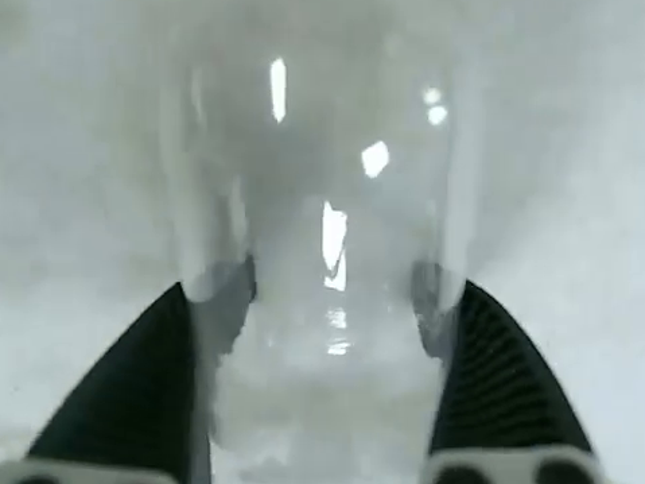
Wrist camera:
Range to the surface at (634, 77)?
A: 0.8 inches
B: 1.3 inches
C: 2.3 inches
D: 4.0 inches
Answer: D
Range to the surface at (22, 206)?
A: 9.9 inches
B: 4.7 inches
C: 14.3 inches
D: 6.8 inches
Answer: B
Range to the surface at (120, 34)?
A: 4.1 inches
B: 2.9 inches
Answer: A
Range to the surface at (10, 239)?
A: 0.7 inches
B: 1.3 inches
C: 4.9 inches
D: 2.5 inches
Answer: C
Range to the surface at (586, 228)?
A: 9.3 inches
B: 4.6 inches
Answer: B
